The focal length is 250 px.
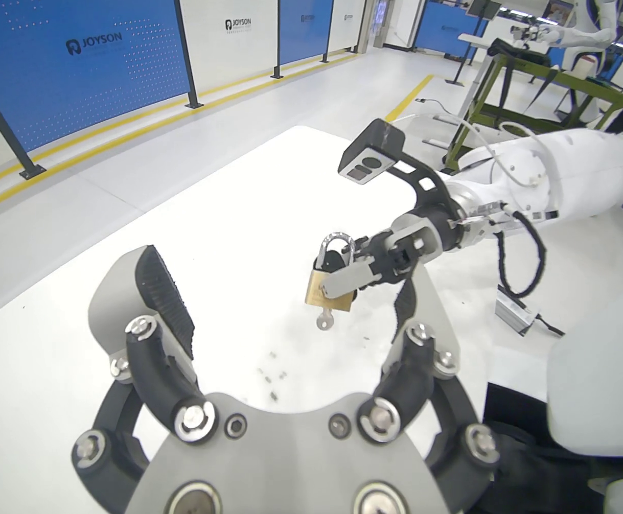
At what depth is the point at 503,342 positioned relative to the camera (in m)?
1.03

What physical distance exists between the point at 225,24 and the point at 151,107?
3.895ft

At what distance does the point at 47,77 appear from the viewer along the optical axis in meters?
1.25

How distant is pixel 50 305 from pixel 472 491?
46.4 cm

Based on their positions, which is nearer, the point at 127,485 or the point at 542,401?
the point at 127,485

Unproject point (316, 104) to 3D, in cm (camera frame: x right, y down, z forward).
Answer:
(5.4, -169.9, 268.0)

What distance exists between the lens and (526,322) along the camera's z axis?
40.66 inches

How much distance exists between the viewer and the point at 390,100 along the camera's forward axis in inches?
118.80

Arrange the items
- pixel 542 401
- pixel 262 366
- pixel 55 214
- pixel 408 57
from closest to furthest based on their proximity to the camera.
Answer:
pixel 262 366 < pixel 542 401 < pixel 55 214 < pixel 408 57

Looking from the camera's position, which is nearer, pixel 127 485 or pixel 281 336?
pixel 127 485

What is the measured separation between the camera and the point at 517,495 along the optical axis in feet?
1.53

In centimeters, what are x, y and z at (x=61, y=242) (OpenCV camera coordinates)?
(-125.8, -7.3, 109.8)

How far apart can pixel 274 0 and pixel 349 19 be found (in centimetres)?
208.8

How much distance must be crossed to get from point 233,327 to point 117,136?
2263 mm

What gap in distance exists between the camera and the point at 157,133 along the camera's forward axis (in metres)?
1.85

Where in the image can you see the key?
[323, 320]

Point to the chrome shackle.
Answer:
[336, 236]

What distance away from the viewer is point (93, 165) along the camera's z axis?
1.49 metres

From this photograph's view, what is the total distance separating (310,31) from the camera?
344.7 centimetres
